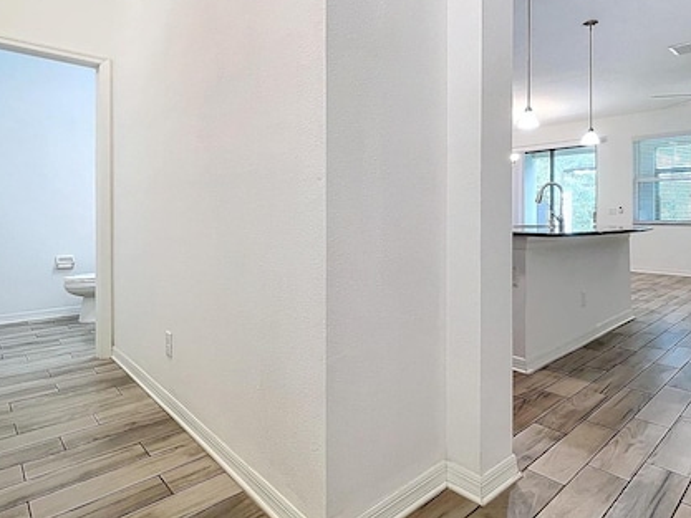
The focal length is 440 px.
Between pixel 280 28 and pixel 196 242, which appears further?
pixel 196 242

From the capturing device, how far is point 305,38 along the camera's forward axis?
4.01 feet

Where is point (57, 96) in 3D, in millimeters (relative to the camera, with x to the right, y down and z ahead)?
(-2762, -1581, 4221)

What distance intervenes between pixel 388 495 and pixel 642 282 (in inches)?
244

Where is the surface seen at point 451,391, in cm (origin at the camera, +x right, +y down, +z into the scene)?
(38, 46, 161)

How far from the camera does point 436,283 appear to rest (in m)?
1.55

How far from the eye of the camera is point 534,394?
2450mm

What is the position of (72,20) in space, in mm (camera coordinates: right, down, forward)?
(-1757, -1548, 2773)

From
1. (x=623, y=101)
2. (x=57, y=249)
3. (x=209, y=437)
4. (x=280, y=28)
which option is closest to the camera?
(x=280, y=28)

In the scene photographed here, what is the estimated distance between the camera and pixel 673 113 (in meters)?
6.35

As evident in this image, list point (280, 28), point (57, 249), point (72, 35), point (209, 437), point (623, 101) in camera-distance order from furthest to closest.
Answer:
point (623, 101)
point (57, 249)
point (72, 35)
point (209, 437)
point (280, 28)

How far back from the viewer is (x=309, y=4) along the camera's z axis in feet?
3.94

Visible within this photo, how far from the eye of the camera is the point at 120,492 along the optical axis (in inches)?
66.9

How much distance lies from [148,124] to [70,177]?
2.50m

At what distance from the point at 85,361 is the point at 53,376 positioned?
0.26 meters

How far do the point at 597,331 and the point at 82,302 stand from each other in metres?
4.48

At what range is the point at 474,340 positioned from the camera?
1521 millimetres

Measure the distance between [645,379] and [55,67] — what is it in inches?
214

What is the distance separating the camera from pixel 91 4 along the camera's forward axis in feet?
9.30

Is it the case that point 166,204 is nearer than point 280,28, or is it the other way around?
point 280,28

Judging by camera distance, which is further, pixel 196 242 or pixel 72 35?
pixel 72 35

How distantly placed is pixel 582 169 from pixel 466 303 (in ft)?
24.4

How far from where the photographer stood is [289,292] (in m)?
1.38
